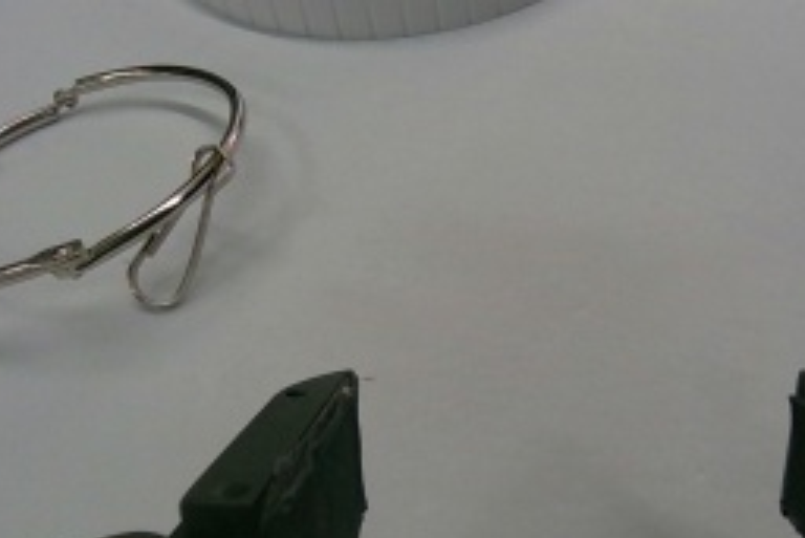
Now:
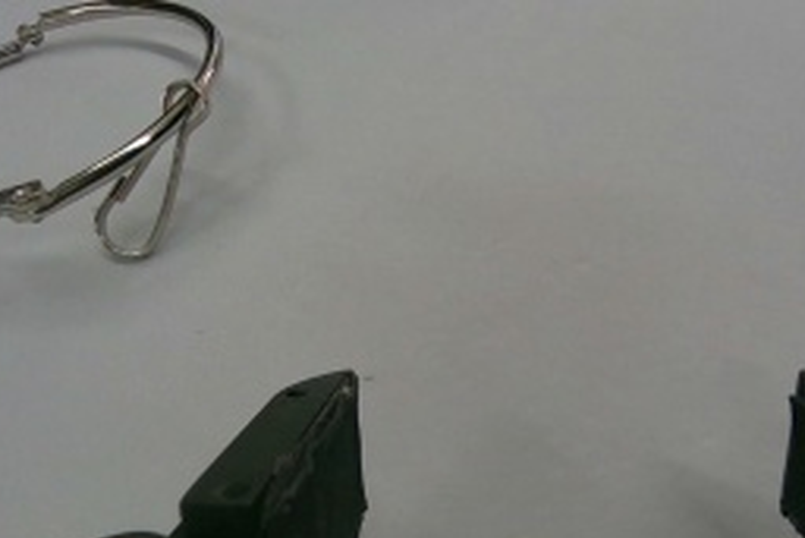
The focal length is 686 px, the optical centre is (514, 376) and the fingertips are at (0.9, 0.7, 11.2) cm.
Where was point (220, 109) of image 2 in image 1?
[243, 169]
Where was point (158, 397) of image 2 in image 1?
[187, 439]
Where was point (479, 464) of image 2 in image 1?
[480, 482]
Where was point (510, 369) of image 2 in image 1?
[513, 396]
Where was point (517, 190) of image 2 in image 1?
[520, 236]
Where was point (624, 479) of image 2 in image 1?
[622, 494]
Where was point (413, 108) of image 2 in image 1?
[422, 162]
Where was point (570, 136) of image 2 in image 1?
[571, 184]
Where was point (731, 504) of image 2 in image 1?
[727, 512]
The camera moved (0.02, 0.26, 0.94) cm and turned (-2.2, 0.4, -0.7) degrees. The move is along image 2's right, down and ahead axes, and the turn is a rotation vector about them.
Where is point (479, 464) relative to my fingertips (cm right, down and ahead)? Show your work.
Match in image 1: (480, 482)
Lens distortion: small
With the camera's turn undone = (480, 482) rotated by (2.2, -0.4, 0.7) degrees = (474, 455)
Shift in y = 455 - 464 = -9 px, too small to triangulate
Estimated depth ~ 12.4 cm
Right of the camera = (x - centre x) * depth / focal length = (479 - 514) * 12.4 / 686 = -0.6 cm
Down from the camera = (y - centre y) * depth / focal length = (464 - 376) * 12.4 / 686 = 1.6 cm
Offset = (right, down, depth) - fingertips = (-0.6, 1.6, 12.4) - (0.9, 0.7, 11.2) = (-1.5, 0.9, 1.2) cm
Would closing now pinch that exact spot? maybe
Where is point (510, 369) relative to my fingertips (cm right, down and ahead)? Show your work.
Match in image 1: (513, 396)
Lens distortion: small
With the camera's turn undone = (513, 396) rotated by (2.2, -0.4, 0.7) degrees = (508, 370)
Shift in x = 508 - 510 = -2 px, too small to triangulate
Estimated depth ~ 13.3 cm
Right of the camera = (x - centre x) * depth / focal length = (510 - 514) * 13.3 / 686 = -0.1 cm
Down from the camera = (y - centre y) * depth / focal length = (369 - 376) * 13.3 / 686 = -0.1 cm
Offset = (right, down, depth) - fingertips = (-0.1, -0.1, 13.3) - (0.9, 0.7, 11.2) = (-1.0, -0.8, 2.1) cm
Would closing now pinch that exact spot? no
